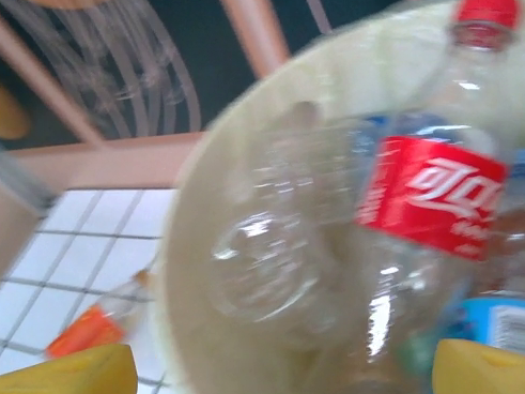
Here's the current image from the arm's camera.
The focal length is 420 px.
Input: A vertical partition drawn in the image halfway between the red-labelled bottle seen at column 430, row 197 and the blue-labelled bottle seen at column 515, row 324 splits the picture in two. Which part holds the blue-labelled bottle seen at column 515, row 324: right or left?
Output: right
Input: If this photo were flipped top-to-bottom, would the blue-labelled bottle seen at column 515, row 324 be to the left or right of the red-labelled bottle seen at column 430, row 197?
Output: right
